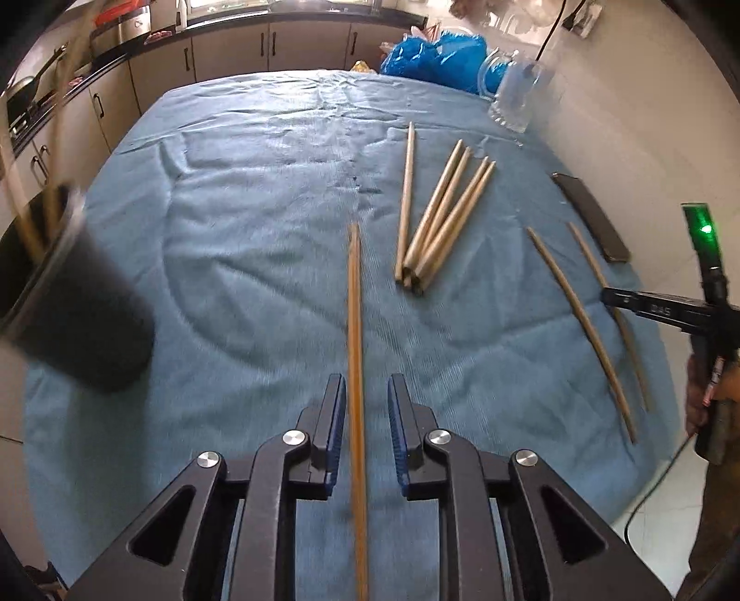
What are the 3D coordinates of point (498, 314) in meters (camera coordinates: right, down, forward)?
(0.096, 0.004, 0.193)

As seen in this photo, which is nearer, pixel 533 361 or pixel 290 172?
pixel 533 361

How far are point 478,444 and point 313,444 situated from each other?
4.62 inches

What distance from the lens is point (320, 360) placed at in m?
0.157

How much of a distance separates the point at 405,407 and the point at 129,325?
14.4 centimetres

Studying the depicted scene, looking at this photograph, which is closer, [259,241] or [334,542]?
[334,542]

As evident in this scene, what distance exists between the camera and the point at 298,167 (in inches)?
9.03

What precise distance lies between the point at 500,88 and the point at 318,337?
1.728 feet

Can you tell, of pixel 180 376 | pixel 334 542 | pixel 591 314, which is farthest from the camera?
pixel 591 314

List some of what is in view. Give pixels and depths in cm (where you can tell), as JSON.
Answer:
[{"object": "blue cloth", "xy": [231, 230], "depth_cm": 18.6}, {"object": "long thin brown wooden chopstick", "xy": [354, 352], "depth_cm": 16.1}, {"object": "dark round cup", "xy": [79, 295]}]

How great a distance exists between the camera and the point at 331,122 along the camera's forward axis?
10.92 inches

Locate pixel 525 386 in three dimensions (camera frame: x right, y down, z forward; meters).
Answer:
(0.109, 0.053, 0.170)

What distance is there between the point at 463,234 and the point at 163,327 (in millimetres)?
235

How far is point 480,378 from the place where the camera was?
6.61 inches

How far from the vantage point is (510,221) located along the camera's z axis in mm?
248

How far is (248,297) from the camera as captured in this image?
16.6 cm

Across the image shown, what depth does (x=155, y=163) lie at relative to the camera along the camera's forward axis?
0.209 m

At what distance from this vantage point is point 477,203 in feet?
0.820
